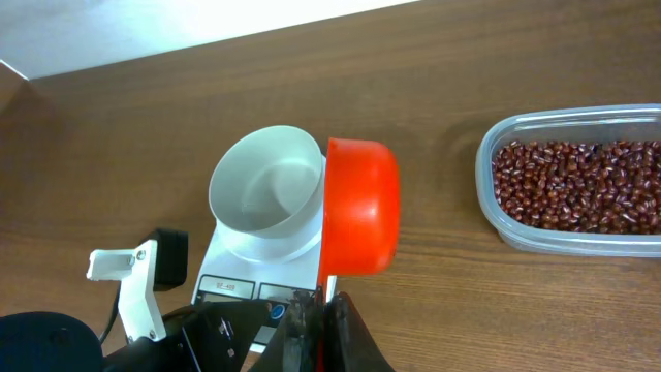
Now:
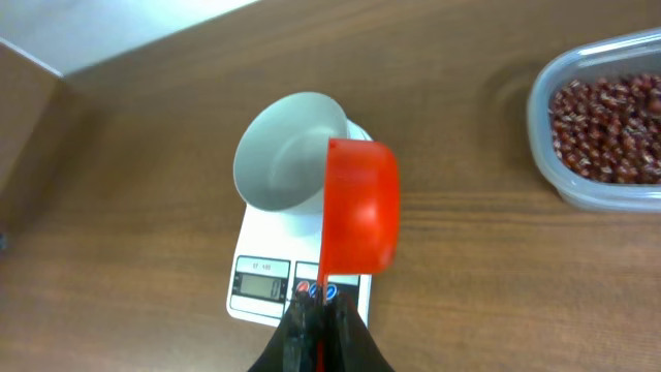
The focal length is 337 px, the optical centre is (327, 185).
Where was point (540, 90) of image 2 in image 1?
[486, 145]
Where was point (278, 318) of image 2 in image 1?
hidden
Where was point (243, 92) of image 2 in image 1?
[221, 118]
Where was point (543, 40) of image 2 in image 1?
[492, 104]
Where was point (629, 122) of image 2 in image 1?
[553, 178]
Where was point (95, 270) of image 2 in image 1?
[39, 284]
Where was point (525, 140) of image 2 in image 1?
[473, 186]
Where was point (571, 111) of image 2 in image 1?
[510, 165]
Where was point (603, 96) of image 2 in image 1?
[534, 155]
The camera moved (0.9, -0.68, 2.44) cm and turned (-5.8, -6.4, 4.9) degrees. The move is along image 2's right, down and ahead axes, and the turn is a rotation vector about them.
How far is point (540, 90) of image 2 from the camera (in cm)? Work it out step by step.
Match in image 1: (486, 145)
Lens distortion: small
Without the rotation = (486, 145) rotated by (5.8, 6.4, -4.9) degrees = (533, 90)
Parallax in x = 533 − 540 = -7 px, too small to triangulate
Estimated depth ≈ 23.5 cm
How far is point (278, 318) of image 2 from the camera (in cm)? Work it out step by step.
Match in image 1: hidden, so can't triangulate
Estimated depth ≈ 31.9 cm
